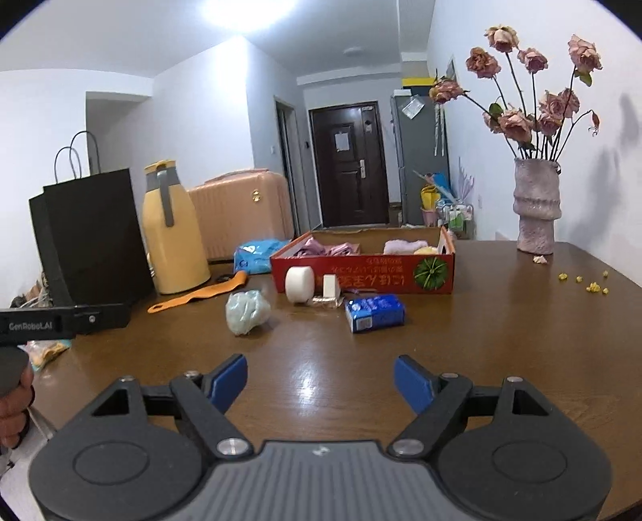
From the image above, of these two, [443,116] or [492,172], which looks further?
[443,116]

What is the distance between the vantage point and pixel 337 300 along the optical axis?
0.491 meters

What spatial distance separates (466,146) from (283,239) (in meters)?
1.967

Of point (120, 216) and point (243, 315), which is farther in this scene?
point (120, 216)

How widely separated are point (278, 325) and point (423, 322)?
21.4 cm

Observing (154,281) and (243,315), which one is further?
(154,281)

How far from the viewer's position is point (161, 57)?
2.232m

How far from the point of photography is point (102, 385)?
1.053 ft

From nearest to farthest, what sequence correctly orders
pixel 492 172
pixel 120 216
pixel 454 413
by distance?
1. pixel 454 413
2. pixel 120 216
3. pixel 492 172

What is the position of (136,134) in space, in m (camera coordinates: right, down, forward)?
(-2.432, -2.030, 2.949)

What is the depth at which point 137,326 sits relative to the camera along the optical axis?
1.633 feet

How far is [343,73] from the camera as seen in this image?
3.820 metres

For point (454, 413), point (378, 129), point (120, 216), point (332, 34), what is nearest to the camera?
point (454, 413)

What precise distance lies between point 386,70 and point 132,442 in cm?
510.1

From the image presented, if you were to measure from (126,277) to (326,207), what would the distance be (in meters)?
4.703

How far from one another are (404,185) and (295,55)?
2370 millimetres

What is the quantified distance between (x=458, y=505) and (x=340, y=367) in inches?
11.79

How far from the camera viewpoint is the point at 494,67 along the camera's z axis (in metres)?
0.412

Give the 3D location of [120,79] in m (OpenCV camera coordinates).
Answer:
(-2.354, -2.449, 2.198)

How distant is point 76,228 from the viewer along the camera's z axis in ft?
1.489

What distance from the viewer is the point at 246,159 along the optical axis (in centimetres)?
281.9

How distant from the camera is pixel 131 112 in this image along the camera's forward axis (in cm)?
284.7

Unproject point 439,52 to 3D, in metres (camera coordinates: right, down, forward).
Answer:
(1.125, -2.281, 2.021)
